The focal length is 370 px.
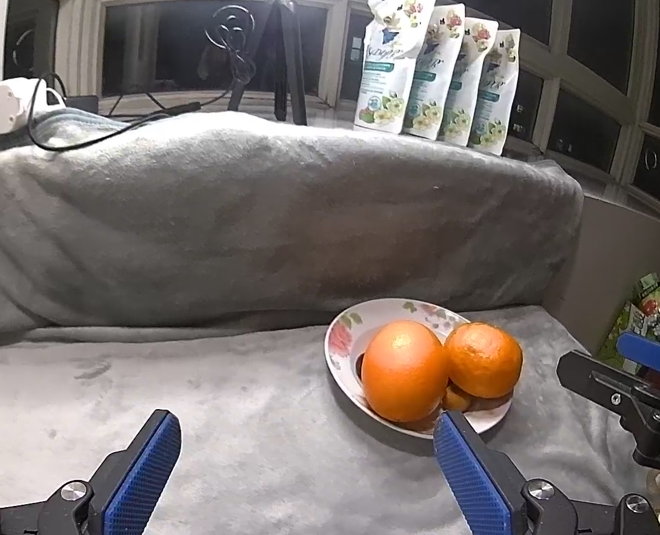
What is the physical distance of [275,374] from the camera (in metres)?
0.314

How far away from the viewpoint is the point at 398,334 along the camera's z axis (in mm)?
255

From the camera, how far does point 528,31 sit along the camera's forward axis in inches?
42.11

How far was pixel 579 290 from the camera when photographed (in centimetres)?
55.1

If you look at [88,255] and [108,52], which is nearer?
[88,255]

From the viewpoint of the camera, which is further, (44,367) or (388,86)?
(388,86)

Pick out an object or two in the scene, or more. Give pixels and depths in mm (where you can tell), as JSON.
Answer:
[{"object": "windows", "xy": [168, 51]}, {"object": "grey blanket", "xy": [254, 486], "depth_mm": 216}]

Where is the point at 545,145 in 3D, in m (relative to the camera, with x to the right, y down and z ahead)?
(0.871, -0.517, 1.274)

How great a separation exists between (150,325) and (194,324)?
0.151 ft

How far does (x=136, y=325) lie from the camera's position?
1.096ft

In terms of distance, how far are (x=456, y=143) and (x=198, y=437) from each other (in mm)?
537

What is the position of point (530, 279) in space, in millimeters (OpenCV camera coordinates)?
(276, 9, 461)

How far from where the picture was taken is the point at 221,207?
0.292 m

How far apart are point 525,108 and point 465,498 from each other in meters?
1.542

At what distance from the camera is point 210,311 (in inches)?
13.49

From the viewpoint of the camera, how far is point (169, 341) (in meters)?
0.335

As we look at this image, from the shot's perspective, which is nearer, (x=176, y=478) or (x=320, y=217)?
(x=176, y=478)

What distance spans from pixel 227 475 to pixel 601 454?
33.2 centimetres
